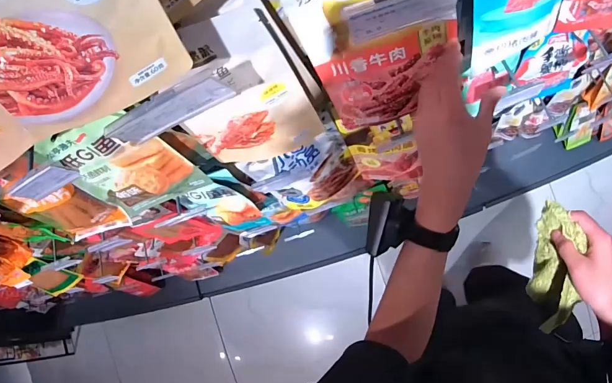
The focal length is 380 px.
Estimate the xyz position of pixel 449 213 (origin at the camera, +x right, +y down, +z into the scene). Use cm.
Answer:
(15.2, 2.5, 38.5)

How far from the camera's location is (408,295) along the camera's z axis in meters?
0.416

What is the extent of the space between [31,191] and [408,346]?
0.447m

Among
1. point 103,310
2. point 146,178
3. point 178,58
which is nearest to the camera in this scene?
point 178,58

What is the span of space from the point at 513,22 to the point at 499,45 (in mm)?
42

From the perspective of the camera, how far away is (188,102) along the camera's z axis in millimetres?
270

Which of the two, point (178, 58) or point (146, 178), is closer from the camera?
point (178, 58)

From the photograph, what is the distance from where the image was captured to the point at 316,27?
1.104 ft

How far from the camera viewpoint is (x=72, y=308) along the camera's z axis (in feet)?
5.819

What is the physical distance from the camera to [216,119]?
435 millimetres

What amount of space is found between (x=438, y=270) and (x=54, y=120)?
0.414 meters

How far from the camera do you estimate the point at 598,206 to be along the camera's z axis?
4.832 feet

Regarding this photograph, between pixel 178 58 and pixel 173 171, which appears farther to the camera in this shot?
pixel 173 171

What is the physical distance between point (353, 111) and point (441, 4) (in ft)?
0.750

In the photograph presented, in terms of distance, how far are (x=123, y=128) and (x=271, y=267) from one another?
1.304 metres

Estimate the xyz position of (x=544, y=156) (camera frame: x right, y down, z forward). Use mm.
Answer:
(932, -124, 1283)

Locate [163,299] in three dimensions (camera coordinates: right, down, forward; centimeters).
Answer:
(-66.9, 50.7, 165.2)

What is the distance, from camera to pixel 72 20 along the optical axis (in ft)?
0.605

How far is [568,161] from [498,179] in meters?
0.353

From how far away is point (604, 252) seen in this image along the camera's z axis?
0.349 metres

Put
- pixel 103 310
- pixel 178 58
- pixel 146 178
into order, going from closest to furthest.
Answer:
pixel 178 58 → pixel 146 178 → pixel 103 310

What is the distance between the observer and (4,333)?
154.8cm
